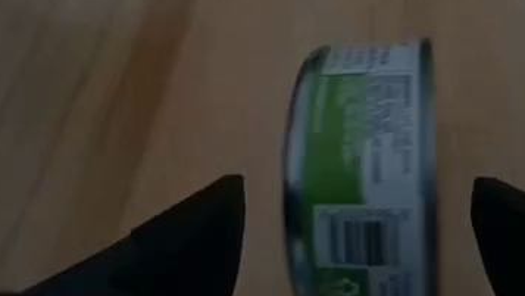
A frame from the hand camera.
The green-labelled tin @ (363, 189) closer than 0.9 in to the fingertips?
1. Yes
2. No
1
